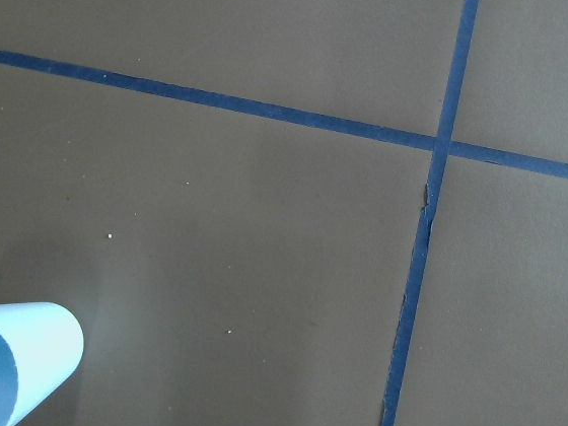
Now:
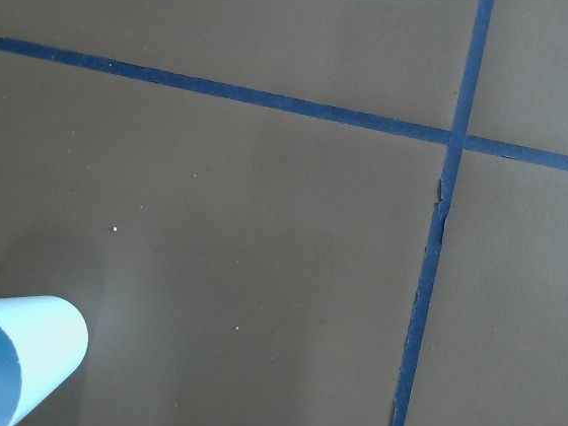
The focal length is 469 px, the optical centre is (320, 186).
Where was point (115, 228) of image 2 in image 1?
[110, 235]
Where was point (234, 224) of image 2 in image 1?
[226, 230]
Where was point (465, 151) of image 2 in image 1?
[450, 157]
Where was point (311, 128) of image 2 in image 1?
[301, 135]
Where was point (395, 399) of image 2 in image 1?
[384, 399]
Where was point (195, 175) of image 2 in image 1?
[188, 183]
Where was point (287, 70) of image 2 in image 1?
[277, 80]
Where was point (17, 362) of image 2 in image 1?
[14, 366]
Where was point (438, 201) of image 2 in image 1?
[424, 205]
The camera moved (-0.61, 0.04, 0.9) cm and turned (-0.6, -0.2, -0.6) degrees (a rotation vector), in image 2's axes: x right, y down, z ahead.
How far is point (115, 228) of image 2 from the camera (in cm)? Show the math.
Match in image 1: (110, 235)
Lens distortion: small
Without the rotation = (110, 235) rotated by (0.6, 0.2, 0.6) degrees = (112, 228)
Disparity in x = 112 - 115 = -3 px, too small to triangulate
Depth by eye ≈ 32.3 cm
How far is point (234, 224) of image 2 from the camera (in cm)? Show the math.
Match in image 1: (226, 230)
Lens distortion: small
Without the rotation = (226, 230) rotated by (0.6, 0.2, 0.6) degrees = (227, 224)
Disparity in x = 227 - 234 = -7 px, too small to triangulate
Depth by eye ≈ 32.0 cm
